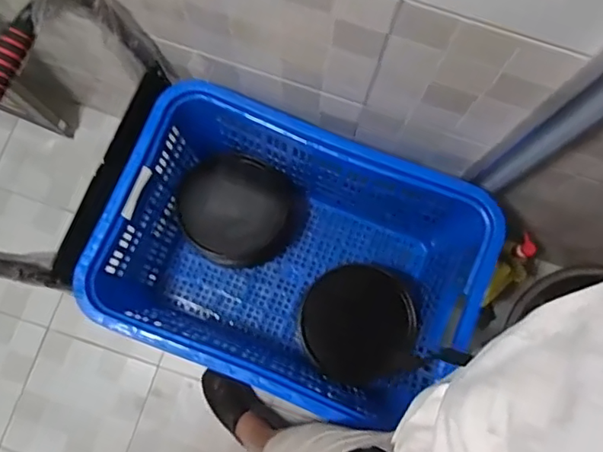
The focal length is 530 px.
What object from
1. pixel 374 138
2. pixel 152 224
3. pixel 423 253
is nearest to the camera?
pixel 374 138

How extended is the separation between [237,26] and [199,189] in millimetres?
465

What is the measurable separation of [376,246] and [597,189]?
0.47m

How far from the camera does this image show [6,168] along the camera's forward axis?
1398 mm

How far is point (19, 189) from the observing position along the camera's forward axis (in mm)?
1403

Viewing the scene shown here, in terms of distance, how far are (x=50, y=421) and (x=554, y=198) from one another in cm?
125.1

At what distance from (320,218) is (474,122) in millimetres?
476

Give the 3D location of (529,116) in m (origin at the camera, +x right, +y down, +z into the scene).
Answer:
(0.328, -0.157, 0.766)

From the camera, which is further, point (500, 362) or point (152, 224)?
point (152, 224)

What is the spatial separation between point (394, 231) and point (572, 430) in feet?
3.08

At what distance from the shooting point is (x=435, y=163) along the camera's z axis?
0.99m

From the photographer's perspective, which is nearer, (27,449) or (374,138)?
(374,138)

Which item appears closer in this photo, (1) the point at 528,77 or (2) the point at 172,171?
(1) the point at 528,77

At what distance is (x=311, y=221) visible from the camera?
122.2 cm

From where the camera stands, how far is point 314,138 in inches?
38.01

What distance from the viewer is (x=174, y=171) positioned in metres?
1.08

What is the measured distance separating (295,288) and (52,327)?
626 mm

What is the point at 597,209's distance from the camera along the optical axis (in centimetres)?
98.1

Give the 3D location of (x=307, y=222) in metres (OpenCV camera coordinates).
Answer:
(0.013, -0.008, 1.224)

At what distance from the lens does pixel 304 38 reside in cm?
73.9

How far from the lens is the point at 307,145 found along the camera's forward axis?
3.214 ft

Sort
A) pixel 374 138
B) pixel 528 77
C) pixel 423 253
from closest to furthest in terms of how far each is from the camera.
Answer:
1. pixel 528 77
2. pixel 374 138
3. pixel 423 253

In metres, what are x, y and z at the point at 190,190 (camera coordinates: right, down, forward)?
(-0.238, -0.076, 1.144)
